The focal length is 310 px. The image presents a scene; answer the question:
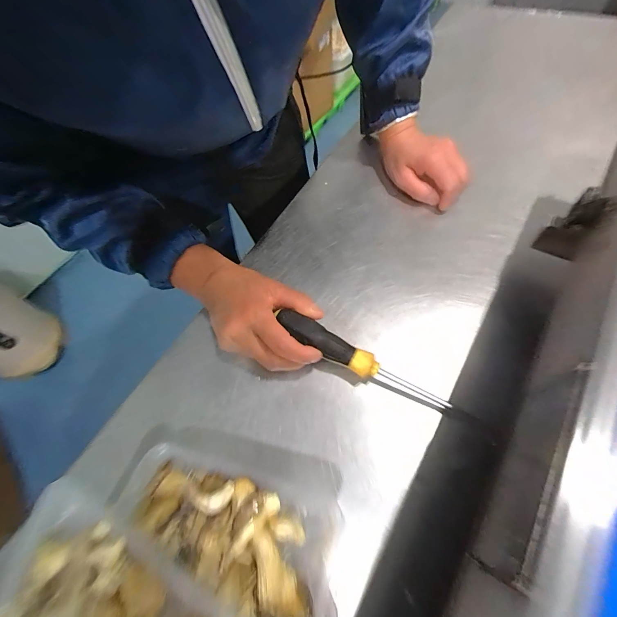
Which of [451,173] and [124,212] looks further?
[451,173]

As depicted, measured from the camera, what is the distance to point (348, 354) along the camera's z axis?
0.964 feet

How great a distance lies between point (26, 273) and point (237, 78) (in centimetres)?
168.2

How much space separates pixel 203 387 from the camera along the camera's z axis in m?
0.323

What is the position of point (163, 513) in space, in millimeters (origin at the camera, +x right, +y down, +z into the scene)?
(-99, 140, 211)

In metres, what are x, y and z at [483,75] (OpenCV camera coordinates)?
(0.319, -0.426, 0.566)

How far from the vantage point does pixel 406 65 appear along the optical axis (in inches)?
14.38

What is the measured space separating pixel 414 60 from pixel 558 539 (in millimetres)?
453

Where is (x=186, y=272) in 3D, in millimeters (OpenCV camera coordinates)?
(-128, -38, 323)

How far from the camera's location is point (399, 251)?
0.386 m

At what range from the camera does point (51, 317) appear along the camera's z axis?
4.106 ft

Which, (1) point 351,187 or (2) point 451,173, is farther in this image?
(1) point 351,187

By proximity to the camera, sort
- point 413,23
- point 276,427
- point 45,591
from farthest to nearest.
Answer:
point 413,23 > point 276,427 > point 45,591

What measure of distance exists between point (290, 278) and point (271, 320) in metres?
0.102

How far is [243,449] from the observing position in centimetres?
27.9

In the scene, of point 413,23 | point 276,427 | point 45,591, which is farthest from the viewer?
point 413,23

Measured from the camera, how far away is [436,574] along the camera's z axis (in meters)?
0.229

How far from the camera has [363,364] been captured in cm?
28.4

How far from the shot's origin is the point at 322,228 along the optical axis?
409mm

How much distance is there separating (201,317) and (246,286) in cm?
8.8

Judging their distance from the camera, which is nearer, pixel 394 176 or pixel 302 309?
pixel 302 309

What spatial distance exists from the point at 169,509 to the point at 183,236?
0.242m

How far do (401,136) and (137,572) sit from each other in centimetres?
48.4
